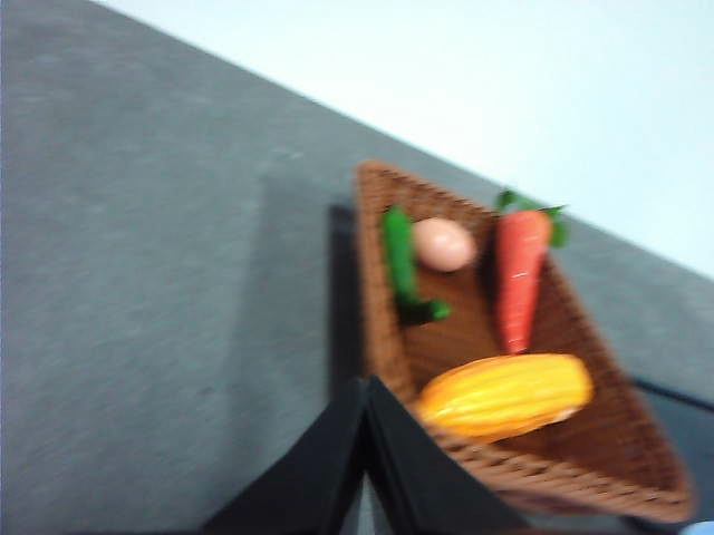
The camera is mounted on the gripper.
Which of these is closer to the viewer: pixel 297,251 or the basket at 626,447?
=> The nearer one is the basket at 626,447.
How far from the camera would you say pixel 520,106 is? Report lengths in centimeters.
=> About 73.6 centimeters from the camera.
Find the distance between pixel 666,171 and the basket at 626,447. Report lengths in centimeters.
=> About 65.0 centimeters apart.
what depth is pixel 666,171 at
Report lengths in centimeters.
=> About 81.0 centimeters from the camera.
